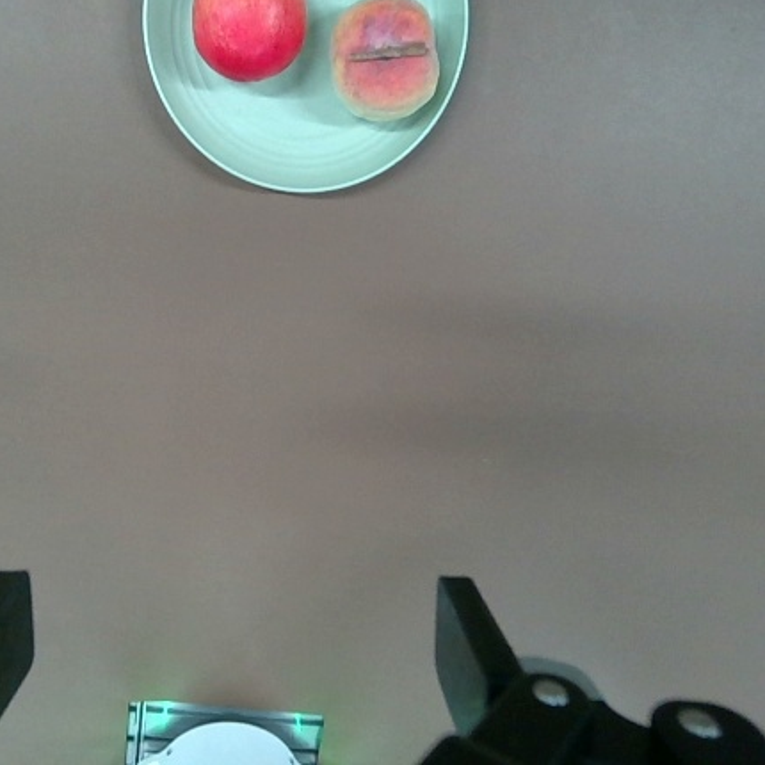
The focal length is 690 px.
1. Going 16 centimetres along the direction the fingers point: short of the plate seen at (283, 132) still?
yes
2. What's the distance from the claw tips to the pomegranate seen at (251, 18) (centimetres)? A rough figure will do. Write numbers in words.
thirty-eight centimetres
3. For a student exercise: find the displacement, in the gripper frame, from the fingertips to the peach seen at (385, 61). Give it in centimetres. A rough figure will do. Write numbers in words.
right by eight centimetres, up by twenty-one centimetres, forward by thirty-one centimetres
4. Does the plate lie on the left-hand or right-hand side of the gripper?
right
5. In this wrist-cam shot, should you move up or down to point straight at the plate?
up
